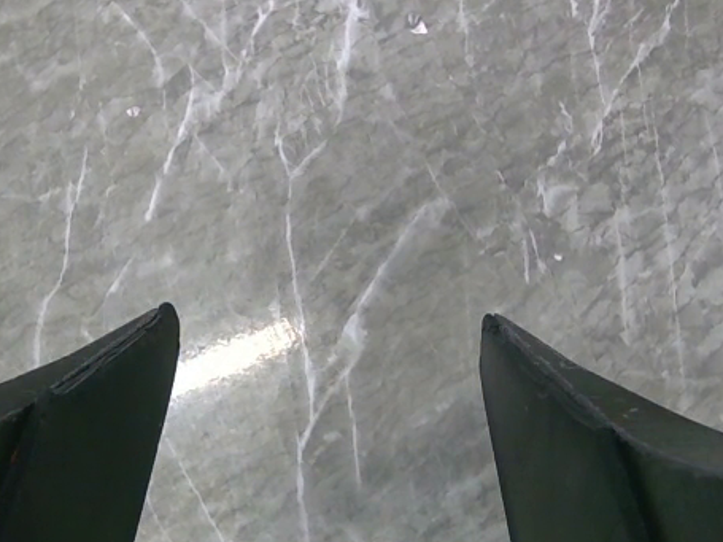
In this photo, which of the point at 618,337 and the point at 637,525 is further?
the point at 618,337

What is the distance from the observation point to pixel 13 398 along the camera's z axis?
0.090m

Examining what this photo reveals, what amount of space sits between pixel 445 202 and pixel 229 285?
0.422 feet

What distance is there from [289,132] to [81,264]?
137mm

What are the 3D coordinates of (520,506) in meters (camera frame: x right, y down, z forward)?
(0.030, 0.044, 0.119)

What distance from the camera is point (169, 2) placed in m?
0.370

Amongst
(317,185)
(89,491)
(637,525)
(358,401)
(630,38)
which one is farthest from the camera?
(630,38)

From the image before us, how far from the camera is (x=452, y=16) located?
14.72 inches

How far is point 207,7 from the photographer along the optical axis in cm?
37.0

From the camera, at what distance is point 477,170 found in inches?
14.00

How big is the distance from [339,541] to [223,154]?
0.711ft

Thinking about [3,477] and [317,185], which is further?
[317,185]

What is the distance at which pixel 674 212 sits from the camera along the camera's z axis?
0.355 metres

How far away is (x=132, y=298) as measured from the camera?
33.6 centimetres

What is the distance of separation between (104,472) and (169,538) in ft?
0.773

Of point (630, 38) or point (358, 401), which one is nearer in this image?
point (358, 401)

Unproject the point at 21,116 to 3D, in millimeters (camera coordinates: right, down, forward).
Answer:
(-198, -90, 353)

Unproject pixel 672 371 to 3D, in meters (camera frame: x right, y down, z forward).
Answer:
(0.168, 0.054, 0.338)

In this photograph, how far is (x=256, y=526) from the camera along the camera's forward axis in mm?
317

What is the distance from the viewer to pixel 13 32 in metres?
0.363

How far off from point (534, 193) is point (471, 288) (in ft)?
0.220

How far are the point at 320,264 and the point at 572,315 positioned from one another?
141 mm

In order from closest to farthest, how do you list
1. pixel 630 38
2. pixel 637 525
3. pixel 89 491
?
pixel 637 525 < pixel 89 491 < pixel 630 38
